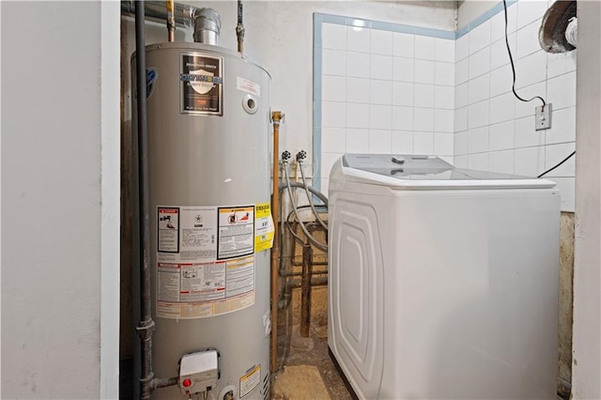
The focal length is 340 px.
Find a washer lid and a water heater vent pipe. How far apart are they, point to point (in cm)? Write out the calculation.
Washer lid: at (426, 173), depth ≈ 128.8 cm
Water heater vent pipe: at (207, 26), depth ≈ 120.1 cm
Gap across the image ≈ 95.7 cm
Depth gap = 128.8 - 120.1 = 8.7 cm
Straight-line distance = √(gap across the image² + depth gap²) = √(95.7² + 8.7²) = 96.1 cm
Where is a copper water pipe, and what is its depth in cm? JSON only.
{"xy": [275, 214], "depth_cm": 150.5}
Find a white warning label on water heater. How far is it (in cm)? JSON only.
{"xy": [204, 260], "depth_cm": 107.1}
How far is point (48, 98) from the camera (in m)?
0.643
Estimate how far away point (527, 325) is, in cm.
106.9
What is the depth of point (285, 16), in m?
1.680
